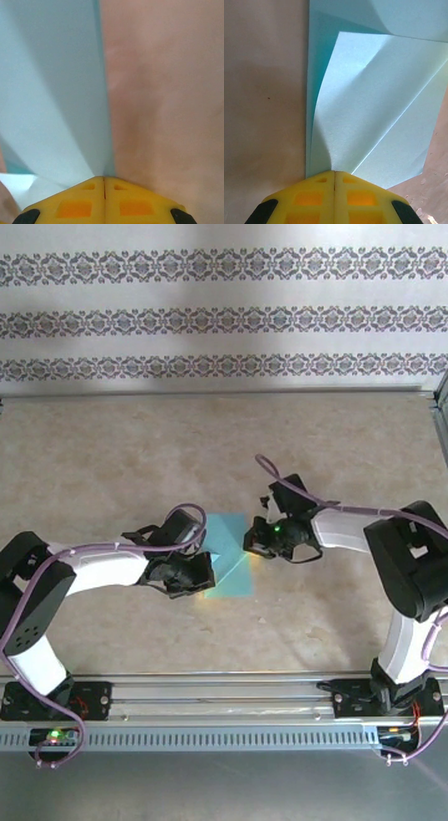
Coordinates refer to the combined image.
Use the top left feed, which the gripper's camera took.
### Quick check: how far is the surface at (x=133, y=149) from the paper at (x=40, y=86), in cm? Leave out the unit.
5.7

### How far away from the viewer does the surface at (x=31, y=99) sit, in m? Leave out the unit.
0.110

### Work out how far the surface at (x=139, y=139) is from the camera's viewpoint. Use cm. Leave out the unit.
7.7

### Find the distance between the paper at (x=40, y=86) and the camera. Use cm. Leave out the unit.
10.3

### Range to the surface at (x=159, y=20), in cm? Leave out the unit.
6.1

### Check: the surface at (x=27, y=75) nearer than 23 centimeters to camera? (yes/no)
yes

